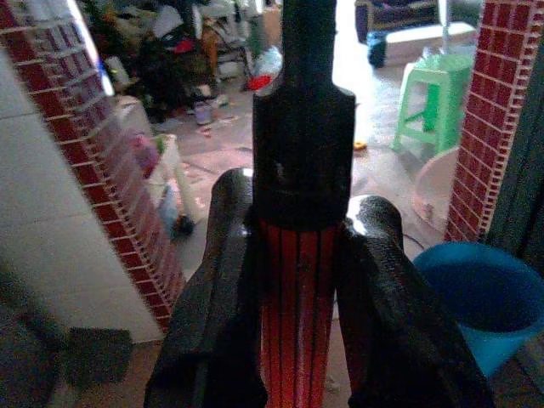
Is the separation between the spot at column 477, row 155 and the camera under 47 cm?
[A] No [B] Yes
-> [A] No
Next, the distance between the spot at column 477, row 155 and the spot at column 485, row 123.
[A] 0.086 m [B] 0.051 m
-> [A] 0.086 m
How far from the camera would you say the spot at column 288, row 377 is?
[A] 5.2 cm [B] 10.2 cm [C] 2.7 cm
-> [B] 10.2 cm
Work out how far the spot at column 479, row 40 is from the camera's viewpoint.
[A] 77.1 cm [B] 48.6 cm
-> [A] 77.1 cm
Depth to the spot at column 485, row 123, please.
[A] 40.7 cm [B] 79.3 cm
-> [B] 79.3 cm
